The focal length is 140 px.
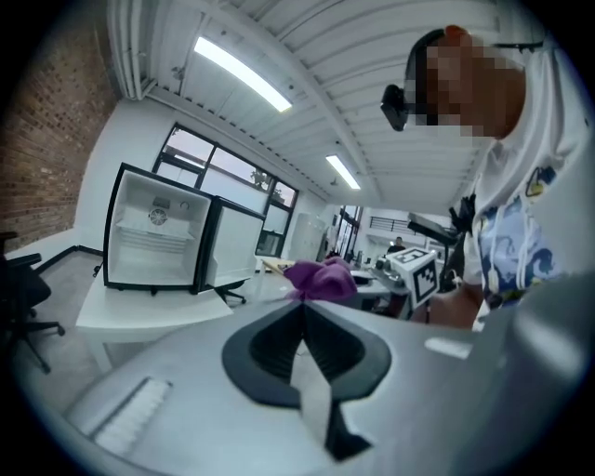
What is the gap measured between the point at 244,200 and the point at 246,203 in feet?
0.30

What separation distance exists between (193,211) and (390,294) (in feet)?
2.72

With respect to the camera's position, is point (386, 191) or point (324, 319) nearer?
point (324, 319)

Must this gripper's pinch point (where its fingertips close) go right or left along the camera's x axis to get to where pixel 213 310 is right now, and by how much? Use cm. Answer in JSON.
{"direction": "left", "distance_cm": 38.0}

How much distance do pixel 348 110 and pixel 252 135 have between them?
6.114 ft

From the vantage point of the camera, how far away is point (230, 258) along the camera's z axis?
637 mm

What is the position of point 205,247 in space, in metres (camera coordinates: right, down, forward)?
(-0.376, 0.057, 0.514)

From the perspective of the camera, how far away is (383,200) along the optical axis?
10.656 feet

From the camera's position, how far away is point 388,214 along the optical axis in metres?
3.62

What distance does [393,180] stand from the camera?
232.8 cm

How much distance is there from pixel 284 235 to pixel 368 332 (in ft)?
12.78

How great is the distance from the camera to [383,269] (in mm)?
231

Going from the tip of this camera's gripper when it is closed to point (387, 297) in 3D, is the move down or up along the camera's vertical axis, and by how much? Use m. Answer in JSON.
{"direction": "down", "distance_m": 0.038}

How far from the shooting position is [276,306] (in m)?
0.09

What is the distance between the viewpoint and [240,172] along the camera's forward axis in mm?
2748

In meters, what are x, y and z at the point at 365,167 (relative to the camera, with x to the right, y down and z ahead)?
(1.135, -1.106, 2.093)

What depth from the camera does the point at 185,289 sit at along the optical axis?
53.4 cm

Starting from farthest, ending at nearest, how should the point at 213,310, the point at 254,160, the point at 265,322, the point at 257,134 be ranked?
the point at 254,160 > the point at 257,134 > the point at 213,310 > the point at 265,322

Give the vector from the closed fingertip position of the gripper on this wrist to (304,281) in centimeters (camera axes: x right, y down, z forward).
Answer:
(0.1, 1.2, 7.8)

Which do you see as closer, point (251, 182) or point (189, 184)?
point (189, 184)

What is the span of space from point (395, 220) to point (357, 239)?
1234 mm

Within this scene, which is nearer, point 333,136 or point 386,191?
point 333,136

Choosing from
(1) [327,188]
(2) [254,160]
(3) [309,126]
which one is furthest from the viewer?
(1) [327,188]

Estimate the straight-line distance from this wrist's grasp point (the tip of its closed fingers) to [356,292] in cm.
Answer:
9.4

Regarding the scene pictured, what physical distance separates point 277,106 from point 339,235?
359.0cm

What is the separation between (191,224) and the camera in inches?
23.93

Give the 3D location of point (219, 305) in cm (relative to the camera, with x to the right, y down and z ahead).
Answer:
(-36.7, 33.8, 57.1)
